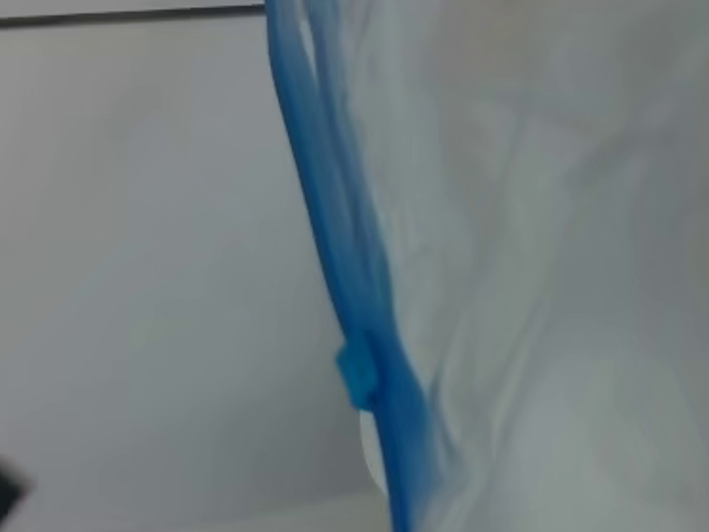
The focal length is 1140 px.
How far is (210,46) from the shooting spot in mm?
763

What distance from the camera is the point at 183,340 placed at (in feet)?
2.723

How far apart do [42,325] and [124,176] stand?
0.392 feet

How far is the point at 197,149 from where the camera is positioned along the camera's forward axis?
785 millimetres

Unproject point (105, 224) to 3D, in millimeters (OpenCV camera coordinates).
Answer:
(-168, -28, 784)

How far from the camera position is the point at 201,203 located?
2.621ft

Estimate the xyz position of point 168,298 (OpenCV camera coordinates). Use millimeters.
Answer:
(-132, 23, 816)

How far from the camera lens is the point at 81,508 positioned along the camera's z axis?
33.48 inches

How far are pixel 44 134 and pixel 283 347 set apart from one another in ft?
0.755

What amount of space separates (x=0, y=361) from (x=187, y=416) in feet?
0.457

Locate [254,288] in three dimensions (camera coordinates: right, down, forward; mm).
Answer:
(-73, 17, 834)

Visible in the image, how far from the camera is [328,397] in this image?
880mm

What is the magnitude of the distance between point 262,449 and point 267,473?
2.3cm

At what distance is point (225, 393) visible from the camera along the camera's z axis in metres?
0.853

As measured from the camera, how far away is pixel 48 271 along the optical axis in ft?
2.574

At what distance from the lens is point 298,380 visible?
34.19 inches

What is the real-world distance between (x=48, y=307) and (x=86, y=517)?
0.171 meters

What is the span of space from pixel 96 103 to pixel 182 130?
58 mm
